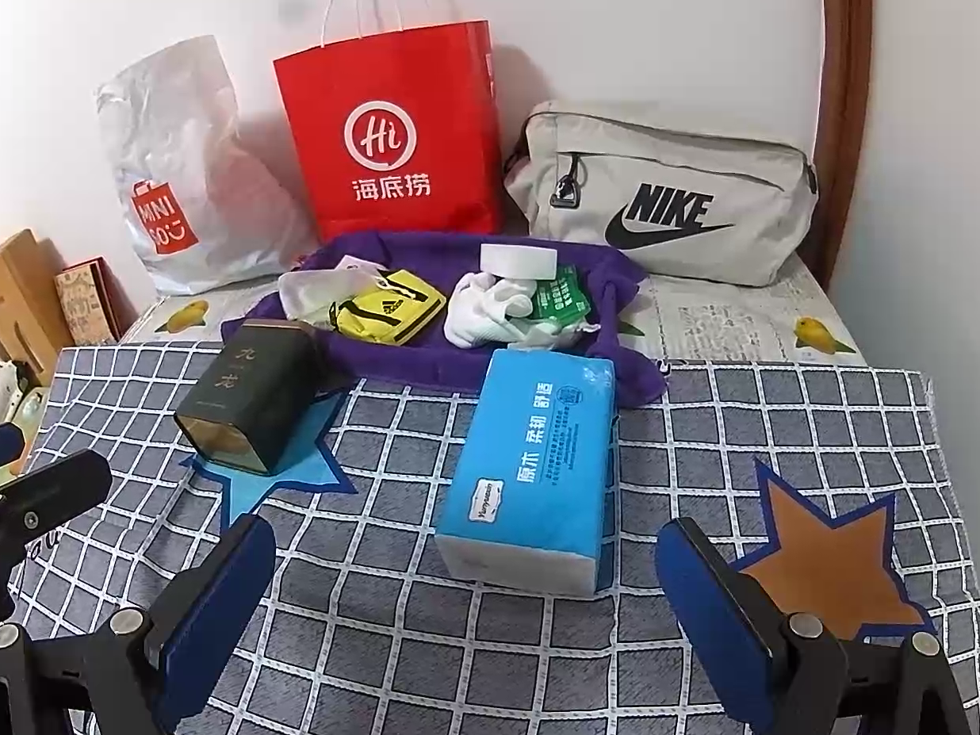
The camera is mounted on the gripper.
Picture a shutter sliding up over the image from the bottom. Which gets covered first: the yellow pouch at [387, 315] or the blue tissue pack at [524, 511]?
the blue tissue pack
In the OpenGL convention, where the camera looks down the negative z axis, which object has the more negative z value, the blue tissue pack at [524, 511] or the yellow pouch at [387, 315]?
the yellow pouch
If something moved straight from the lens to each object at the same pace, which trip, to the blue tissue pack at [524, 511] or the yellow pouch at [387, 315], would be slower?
the yellow pouch
